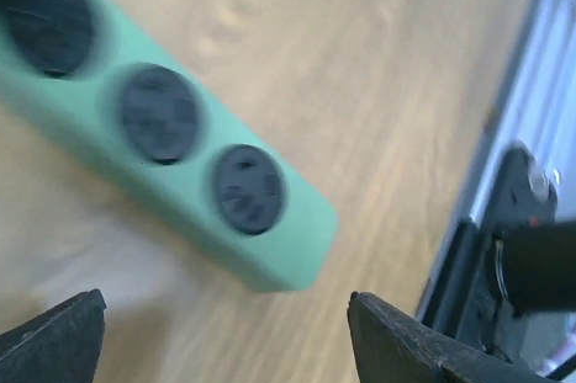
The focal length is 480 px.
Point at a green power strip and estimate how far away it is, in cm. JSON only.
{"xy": [279, 254], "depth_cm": 20.0}
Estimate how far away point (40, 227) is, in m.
0.18
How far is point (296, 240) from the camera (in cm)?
20.5
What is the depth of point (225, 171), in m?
0.19
